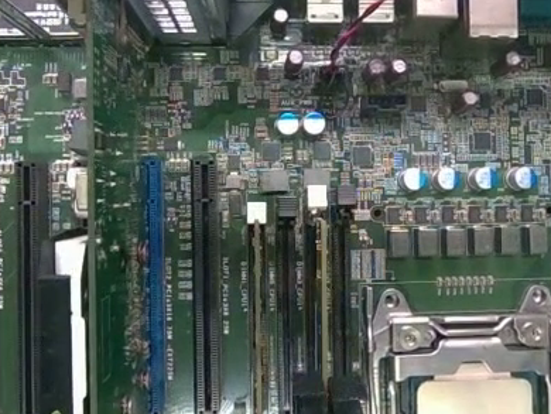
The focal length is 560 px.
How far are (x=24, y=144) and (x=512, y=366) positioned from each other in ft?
0.638

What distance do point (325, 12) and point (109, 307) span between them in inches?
4.71

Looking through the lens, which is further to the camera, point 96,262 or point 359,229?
point 359,229

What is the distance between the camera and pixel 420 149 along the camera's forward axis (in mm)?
208

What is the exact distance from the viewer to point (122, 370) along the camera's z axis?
0.158 m

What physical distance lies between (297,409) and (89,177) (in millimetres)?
77

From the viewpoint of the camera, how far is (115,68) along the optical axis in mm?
152

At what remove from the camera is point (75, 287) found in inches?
5.36

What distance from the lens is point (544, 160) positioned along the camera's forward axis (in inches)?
8.23

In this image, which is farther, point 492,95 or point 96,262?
point 492,95

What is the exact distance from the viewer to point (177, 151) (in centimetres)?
20.6

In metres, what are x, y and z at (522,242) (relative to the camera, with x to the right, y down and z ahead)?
(0.092, 0.013, 0.208)

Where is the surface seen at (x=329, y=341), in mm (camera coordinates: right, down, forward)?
(20, 49, 206)

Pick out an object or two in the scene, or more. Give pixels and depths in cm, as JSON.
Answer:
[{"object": "socket", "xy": [469, 368], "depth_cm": 20.3}]

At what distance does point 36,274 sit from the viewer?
203 millimetres

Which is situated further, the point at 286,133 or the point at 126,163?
the point at 286,133

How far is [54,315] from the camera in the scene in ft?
0.447

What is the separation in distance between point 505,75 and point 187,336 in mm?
154
